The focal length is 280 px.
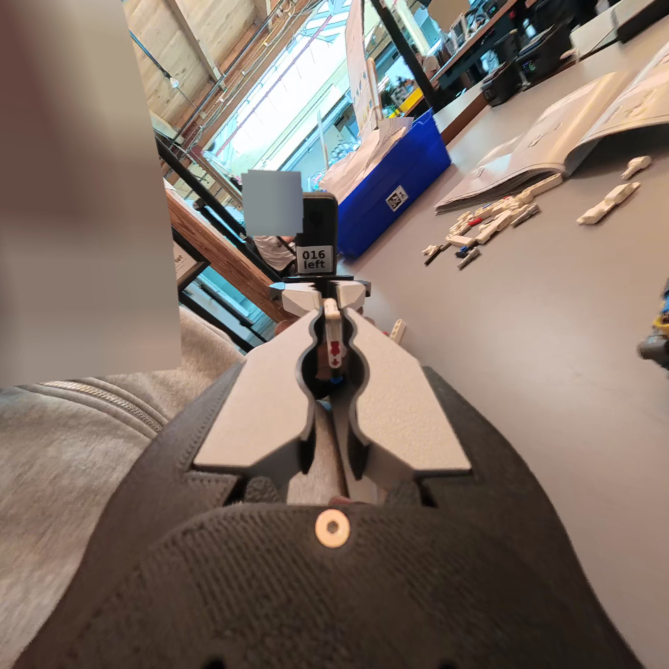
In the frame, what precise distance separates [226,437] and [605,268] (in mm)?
229

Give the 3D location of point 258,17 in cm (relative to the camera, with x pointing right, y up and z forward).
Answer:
(-124.0, 516.8, 457.2)

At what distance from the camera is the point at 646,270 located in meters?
0.155

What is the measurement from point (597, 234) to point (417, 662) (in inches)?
10.11

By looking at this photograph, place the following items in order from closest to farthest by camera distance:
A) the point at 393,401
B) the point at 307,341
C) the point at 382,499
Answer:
the point at 393,401
the point at 307,341
the point at 382,499

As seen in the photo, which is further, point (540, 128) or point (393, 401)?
point (540, 128)

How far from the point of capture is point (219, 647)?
0.038m

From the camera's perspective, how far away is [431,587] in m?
0.043

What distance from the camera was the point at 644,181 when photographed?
0.641 ft

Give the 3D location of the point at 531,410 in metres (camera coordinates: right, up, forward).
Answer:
(0.104, -0.041, 0.149)

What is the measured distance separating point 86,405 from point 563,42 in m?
0.802

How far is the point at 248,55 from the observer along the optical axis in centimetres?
479.2

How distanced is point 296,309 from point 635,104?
0.300 metres

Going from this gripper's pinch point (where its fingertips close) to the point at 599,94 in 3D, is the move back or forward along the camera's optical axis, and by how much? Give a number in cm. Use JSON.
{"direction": "forward", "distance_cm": 11.9}

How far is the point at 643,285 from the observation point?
0.493ft

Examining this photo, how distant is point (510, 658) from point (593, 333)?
0.170 meters

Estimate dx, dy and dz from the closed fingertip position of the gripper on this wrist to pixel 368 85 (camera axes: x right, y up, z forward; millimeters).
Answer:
(122, 890, 868)

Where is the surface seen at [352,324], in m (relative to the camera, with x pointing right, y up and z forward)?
(0.007, 0.004, 0.118)

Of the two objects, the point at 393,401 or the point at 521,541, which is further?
the point at 393,401

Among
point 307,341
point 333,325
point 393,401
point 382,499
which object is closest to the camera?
point 393,401

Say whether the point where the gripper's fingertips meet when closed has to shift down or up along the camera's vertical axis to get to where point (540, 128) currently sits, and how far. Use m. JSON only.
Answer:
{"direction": "up", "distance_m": 0.216}

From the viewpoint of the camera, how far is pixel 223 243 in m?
1.788

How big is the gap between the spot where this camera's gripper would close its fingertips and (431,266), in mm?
229

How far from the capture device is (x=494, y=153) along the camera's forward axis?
1.326 feet

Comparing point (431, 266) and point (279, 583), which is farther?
point (431, 266)

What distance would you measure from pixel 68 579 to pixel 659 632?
218mm

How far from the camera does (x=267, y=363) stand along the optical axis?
0.309 feet
